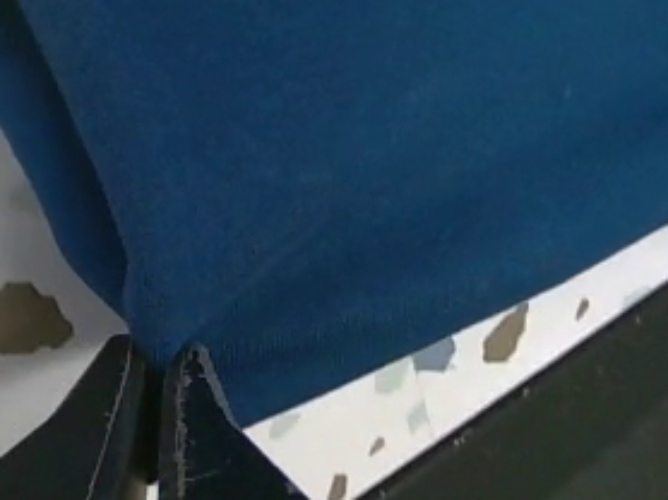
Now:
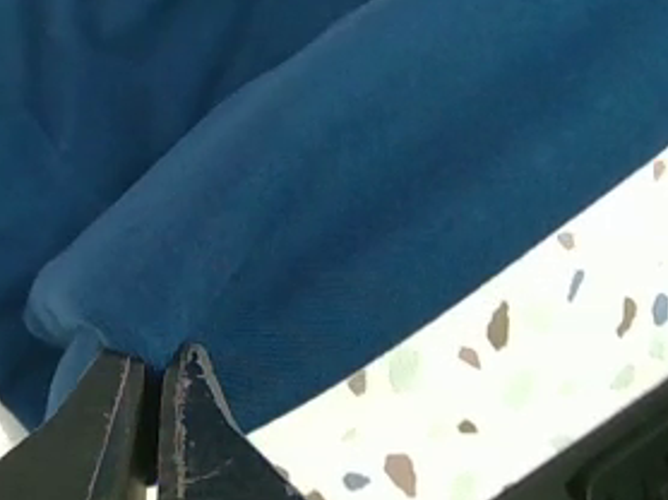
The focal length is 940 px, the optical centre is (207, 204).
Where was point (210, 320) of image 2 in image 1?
moved
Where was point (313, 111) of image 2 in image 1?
moved
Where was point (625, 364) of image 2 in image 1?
out of view
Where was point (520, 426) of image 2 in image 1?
out of view
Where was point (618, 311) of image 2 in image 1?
out of view
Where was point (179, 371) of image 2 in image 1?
on the gripper
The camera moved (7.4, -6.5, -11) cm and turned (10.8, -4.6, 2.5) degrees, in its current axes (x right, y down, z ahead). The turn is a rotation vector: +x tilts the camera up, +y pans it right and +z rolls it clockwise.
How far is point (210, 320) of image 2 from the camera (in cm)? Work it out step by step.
Match in image 1: it moved, so can't triangulate
Depth by eye ≈ 14.8 cm
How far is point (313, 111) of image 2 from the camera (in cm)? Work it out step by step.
Match in image 1: it moved, so can't triangulate
Depth by eye ≈ 15.9 cm
